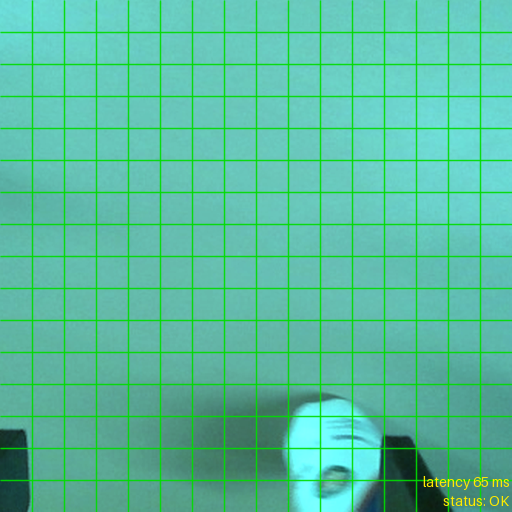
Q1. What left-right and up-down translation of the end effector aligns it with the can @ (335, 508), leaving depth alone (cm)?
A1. right by 6.8 cm and down by 11.9 cm

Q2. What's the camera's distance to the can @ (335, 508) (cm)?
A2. 36.8 cm

